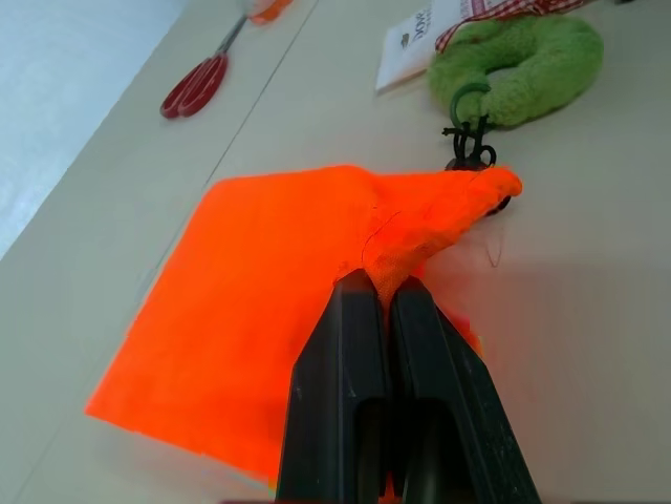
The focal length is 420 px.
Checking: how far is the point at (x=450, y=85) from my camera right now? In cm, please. 20 cm
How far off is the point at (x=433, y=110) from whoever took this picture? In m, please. 0.23 m
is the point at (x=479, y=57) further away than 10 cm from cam yes
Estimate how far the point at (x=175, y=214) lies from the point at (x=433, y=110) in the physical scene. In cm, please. 22 cm
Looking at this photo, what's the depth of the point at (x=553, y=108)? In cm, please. 18 cm
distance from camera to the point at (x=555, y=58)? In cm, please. 18 cm
